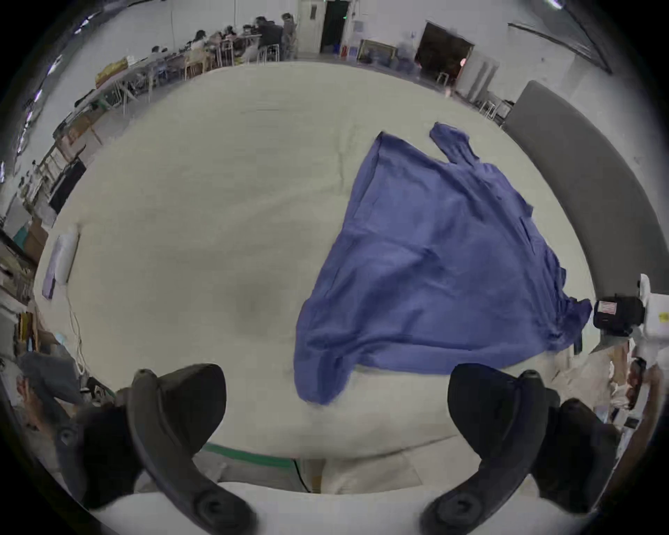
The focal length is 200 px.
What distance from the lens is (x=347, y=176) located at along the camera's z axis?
266 millimetres

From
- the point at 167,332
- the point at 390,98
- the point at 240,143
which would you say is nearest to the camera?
the point at 167,332

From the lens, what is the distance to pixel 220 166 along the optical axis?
0.817 feet

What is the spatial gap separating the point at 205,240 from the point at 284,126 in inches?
10.75

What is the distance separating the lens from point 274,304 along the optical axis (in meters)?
0.186

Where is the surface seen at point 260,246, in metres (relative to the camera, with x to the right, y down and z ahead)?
(-0.080, -0.023, 0.203)

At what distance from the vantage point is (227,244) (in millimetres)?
198

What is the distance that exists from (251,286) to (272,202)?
10.8 cm

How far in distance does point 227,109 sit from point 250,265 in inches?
18.19

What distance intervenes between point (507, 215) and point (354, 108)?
42.3 centimetres

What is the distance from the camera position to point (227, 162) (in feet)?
0.833

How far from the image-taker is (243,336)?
174 millimetres

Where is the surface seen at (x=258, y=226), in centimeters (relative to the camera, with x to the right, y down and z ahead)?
(-8.8, -4.7, 21.3)

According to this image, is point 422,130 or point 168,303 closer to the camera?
point 168,303

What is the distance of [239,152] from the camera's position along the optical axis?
0.877 ft

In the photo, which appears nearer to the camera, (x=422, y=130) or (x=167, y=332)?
(x=167, y=332)

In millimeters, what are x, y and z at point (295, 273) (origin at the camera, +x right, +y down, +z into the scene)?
(-40, 6, 198)

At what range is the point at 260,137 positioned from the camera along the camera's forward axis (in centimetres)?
29.1

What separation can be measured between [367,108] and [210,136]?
382 millimetres

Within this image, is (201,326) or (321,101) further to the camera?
(321,101)

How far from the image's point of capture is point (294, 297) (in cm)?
19.1

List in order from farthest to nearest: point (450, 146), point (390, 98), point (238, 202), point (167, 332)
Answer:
point (390, 98) → point (450, 146) → point (238, 202) → point (167, 332)

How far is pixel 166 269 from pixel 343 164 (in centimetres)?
28.1
